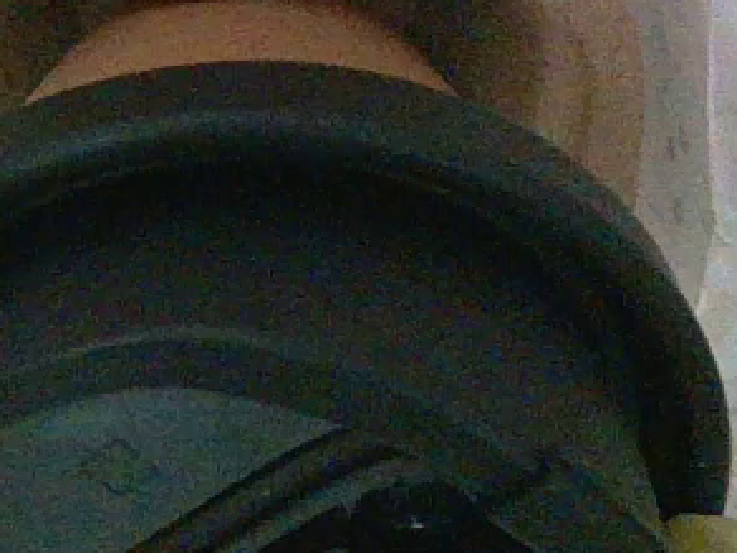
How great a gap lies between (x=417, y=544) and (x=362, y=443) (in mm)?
12

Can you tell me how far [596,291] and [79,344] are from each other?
0.05 metres

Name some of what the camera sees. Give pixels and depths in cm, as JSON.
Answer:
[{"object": "black-lidded cup", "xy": [246, 463], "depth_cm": 7.7}]

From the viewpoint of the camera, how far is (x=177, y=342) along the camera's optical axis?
71 mm

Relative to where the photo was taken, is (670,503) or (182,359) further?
(670,503)

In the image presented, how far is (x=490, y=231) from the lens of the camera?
90 mm

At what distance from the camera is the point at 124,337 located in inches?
2.80

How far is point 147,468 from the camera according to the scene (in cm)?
7.7

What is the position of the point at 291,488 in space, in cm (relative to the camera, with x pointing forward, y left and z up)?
(7.8, 0.6, -1.6)

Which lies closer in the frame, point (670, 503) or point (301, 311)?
point (301, 311)

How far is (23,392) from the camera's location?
72 mm

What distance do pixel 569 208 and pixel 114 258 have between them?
1.50 inches

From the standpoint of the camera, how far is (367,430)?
2.99 inches

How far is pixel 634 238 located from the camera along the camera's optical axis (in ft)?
0.29

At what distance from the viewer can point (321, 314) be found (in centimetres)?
7.6

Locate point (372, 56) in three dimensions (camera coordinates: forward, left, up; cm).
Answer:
(11.3, 0.0, 2.5)

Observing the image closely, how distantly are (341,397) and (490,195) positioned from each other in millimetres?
23
